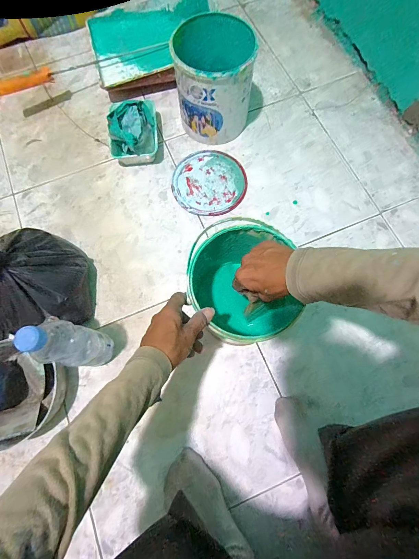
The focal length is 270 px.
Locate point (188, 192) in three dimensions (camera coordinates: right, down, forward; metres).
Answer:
(-0.052, -0.211, 0.663)

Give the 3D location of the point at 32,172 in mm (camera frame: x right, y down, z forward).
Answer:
(-447, -270, 685)

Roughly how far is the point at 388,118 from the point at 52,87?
0.920 metres

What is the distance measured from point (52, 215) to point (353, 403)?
77.3 centimetres

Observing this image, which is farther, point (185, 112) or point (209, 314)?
point (185, 112)

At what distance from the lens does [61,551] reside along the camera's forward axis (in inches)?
7.19

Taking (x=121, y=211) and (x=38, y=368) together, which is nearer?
(x=38, y=368)

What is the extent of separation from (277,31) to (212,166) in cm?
53.3

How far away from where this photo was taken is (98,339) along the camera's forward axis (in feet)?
1.612

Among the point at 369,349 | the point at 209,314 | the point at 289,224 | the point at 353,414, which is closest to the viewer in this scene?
the point at 209,314

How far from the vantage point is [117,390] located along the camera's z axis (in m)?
0.255

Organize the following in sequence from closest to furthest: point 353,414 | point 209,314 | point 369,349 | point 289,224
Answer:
point 209,314, point 353,414, point 369,349, point 289,224

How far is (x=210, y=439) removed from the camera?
51.5 cm

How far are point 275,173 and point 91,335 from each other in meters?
0.559

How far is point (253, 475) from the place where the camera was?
19.57 inches

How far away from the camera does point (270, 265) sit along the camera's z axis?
34.6cm

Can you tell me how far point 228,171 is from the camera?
2.226 feet

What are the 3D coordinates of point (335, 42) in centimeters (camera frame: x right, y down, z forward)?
(36.8, -69.2, 79.3)

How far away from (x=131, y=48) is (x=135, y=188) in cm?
44.7

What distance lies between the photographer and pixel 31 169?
688 mm

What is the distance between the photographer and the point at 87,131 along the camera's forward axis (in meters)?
0.722

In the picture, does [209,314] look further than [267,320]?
No

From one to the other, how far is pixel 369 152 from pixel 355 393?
58.2 centimetres
